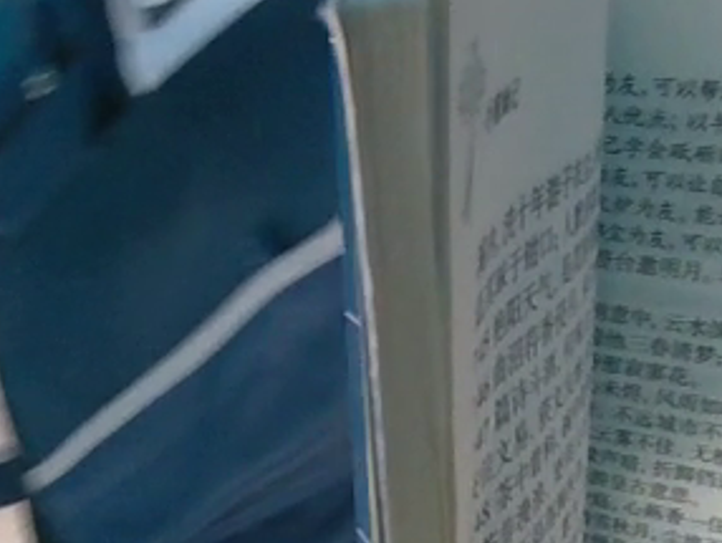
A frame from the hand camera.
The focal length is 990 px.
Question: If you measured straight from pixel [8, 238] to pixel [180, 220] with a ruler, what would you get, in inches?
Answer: about 4.9 in

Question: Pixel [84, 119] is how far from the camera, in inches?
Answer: about 16.7 in

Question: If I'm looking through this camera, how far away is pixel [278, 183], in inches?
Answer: about 13.1 in

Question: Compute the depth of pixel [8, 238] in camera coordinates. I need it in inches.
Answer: about 17.9 in

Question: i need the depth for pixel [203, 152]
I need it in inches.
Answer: about 14.4 in

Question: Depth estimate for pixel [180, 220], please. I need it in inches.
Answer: about 14.6 in

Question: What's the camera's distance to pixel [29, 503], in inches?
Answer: about 16.9 in

